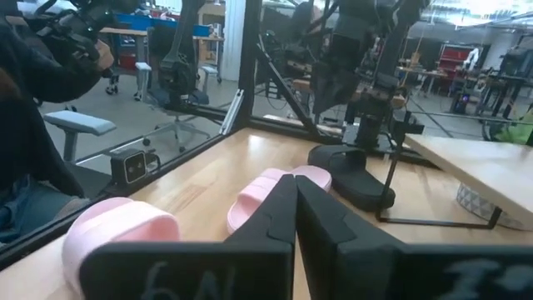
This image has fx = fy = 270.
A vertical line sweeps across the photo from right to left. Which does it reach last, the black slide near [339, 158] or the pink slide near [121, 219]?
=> The pink slide
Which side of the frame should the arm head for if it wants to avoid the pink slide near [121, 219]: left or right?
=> Right
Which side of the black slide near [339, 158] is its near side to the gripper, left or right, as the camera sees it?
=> Left
